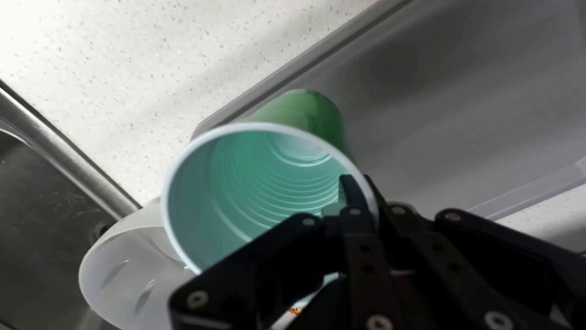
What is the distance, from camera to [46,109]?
1.160ft

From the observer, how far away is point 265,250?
10.4cm

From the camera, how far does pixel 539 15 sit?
0.982 ft

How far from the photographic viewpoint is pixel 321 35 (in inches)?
12.28

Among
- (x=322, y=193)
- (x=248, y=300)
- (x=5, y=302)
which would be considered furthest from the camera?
(x=5, y=302)

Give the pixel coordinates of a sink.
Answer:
[68,160]

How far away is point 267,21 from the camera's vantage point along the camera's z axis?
0.305 meters

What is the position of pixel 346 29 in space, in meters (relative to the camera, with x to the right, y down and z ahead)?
(0.045, -0.119, 0.302)

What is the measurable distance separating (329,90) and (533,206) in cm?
30.9

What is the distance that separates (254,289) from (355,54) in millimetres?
275

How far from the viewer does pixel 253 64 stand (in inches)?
12.86

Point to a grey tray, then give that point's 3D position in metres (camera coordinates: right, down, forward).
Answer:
(457, 115), at (0.170, -0.048, 0.353)

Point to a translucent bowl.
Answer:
[132, 275]

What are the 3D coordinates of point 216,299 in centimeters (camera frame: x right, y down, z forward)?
(-2.0, 3.5, 8.5)

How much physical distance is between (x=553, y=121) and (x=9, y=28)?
54.7 cm

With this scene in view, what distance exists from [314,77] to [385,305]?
28.0cm

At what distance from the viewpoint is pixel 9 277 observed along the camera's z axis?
65.0cm

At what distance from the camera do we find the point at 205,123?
344mm

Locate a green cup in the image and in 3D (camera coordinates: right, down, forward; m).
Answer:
(265, 193), at (-0.020, 0.021, 0.222)

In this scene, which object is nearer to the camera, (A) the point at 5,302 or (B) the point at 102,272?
(B) the point at 102,272
